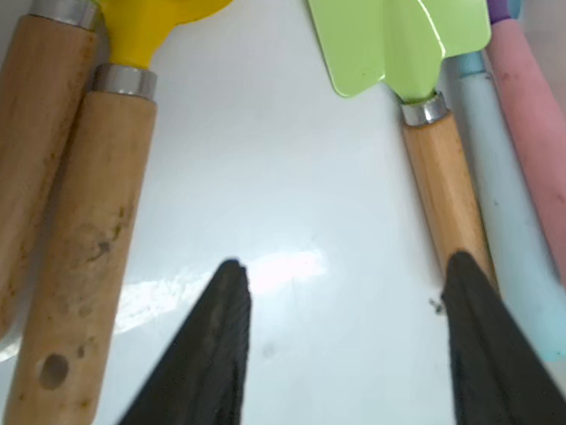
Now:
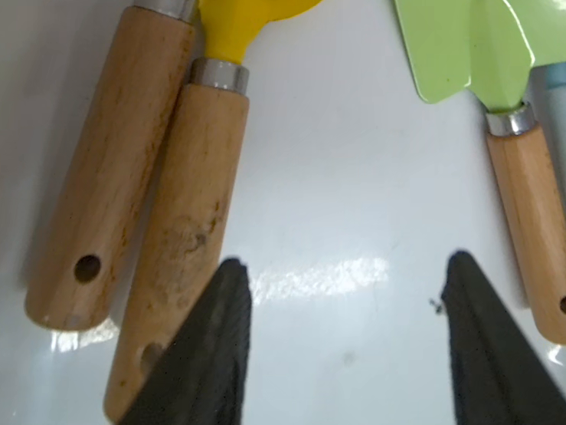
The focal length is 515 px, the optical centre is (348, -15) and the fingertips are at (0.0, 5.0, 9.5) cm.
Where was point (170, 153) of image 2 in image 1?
[72, 162]
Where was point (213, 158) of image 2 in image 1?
[117, 164]
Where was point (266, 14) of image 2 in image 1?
[173, 18]
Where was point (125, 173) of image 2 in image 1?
[22, 185]
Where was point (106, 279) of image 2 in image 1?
[3, 294]
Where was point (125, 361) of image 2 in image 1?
[25, 375]
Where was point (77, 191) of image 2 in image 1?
out of view
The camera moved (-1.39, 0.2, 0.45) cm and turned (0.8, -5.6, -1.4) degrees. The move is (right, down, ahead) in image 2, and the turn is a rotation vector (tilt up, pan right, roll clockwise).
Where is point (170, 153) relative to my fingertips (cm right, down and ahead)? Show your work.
Match in image 1: (72, 162)
Lens distortion: small
Without the rotation = (72, 162) rotated by (-0.8, 5.6, 1.4) degrees = (129, 156)
Shift in x = 129 - 170 = -41 px
Pixels from centre = 129 - 348 = -219 px
Depth = (focal length * move right - pixels from centre * move ahead) / shift = (515 * (-1.39) - (-219) * 0.45) / (-41) = (-715.85 - (-98.55)) / (-41) = -617.3 / (-41) = 15.1 cm
Right of the camera ≈ -5.2 cm
Down from the camera ≈ 4.6 cm
Offset = (right, down, depth) - fingertips = (-5.2, 4.6, 15.1) - (0.0, 5.0, 9.5) = (-5.2, -0.4, 5.6) cm
If I closed now, would that point be between the fingertips? no
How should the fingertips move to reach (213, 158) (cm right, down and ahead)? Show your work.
Match in image 1: (117, 164)
Lens distortion: small
Without the rotation = (117, 164) rotated by (-0.8, 5.6, 1.4) degrees = (170, 160)
Shift in x = 170 - 213 = -43 px
Pixels from centre = 170 - 348 = -178 px
Depth = (focal length * move right - pixels from centre * move ahead) / shift = (515 * (-1.39) - (-178) * 0.45) / (-43) = (-715.85 - (-80.1)) / (-43) = -635.75 / (-43) = 14.8 cm
Right of the camera ≈ -3.9 cm
Down from the camera ≈ 4.6 cm
Offset = (right, down, depth) - fingertips = (-3.9, 4.6, 14.8) - (0.0, 5.0, 9.5) = (-3.9, -0.4, 5.3) cm
If I closed now, would that point be between the fingertips? no
